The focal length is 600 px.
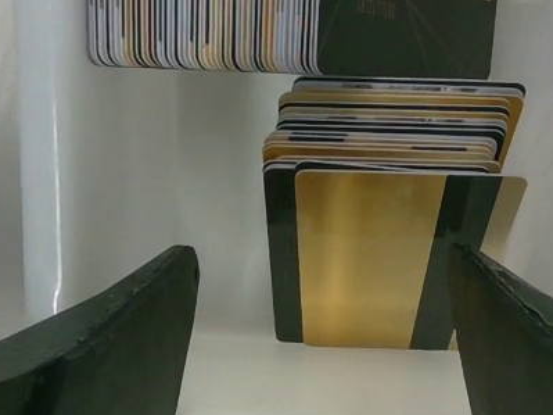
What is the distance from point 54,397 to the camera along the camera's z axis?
0.076 meters

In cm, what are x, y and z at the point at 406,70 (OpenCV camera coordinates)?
(3.2, -3.4, 14.3)

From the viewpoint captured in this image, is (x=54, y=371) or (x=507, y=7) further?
(x=507, y=7)

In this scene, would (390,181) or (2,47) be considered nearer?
(390,181)

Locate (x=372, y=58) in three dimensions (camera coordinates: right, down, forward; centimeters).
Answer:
(2.2, -3.3, 13.2)

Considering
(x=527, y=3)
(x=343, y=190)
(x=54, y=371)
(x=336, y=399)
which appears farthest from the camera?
(x=336, y=399)

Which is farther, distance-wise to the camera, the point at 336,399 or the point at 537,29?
the point at 336,399

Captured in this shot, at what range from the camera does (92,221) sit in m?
0.133

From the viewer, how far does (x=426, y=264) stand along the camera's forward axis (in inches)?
6.35

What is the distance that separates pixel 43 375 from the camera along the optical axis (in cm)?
7.6

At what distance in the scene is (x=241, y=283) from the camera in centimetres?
20.8

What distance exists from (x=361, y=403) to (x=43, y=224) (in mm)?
120

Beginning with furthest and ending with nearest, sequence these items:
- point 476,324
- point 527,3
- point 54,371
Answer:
point 527,3, point 476,324, point 54,371

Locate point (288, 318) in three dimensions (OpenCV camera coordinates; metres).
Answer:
(0.004, 0.034, 0.187)

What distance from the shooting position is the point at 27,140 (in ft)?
0.405

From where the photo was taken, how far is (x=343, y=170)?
0.452ft

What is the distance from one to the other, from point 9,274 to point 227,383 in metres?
0.085

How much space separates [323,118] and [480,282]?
0.050 m

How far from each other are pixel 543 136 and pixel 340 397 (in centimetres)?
10.9

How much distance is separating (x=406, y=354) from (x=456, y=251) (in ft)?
0.257

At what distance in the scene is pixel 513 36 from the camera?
180mm

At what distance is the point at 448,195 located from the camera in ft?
0.460

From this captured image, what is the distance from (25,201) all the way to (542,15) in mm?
155
